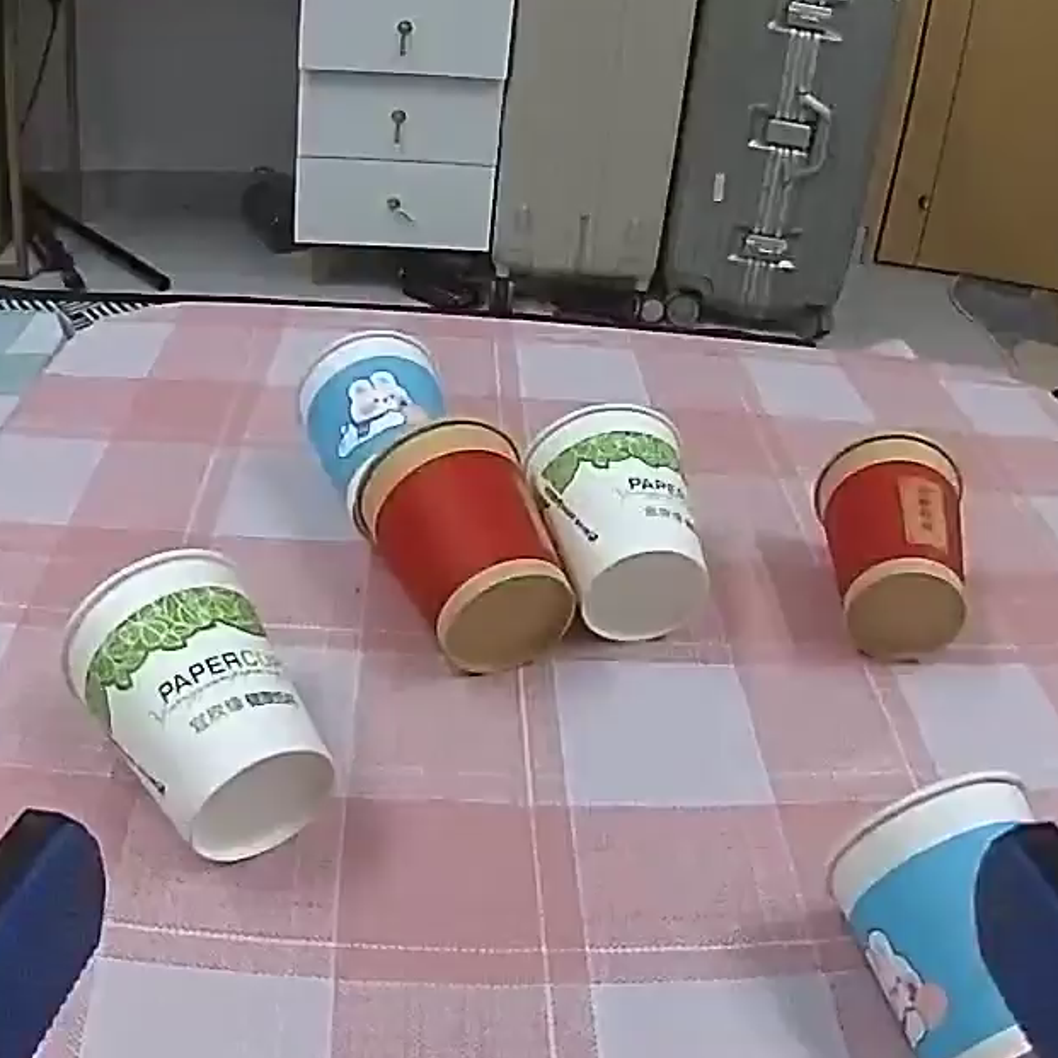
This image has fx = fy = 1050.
**A pointer held at the blue paper cup at (370, 391) should indicate the white cup at (171, 660). Which way in the image does it aim horizontally, left or right?**
left

**If the true camera distance of the white cup at (171, 660) were mistakenly recorded as the distance of the blue paper cup at (370, 391), would the recorded value for the blue paper cup at (370, 391) be too high or too low?**
too low

**Would the white cup at (171, 660) mostly fit inside a crop of the image's right half?**
no

**Applying a synthetic depth-of-field filter focused right near the lens, which would lose more detail, the white cup at (171, 660) or the blue paper cup at (370, 391)?**
the blue paper cup

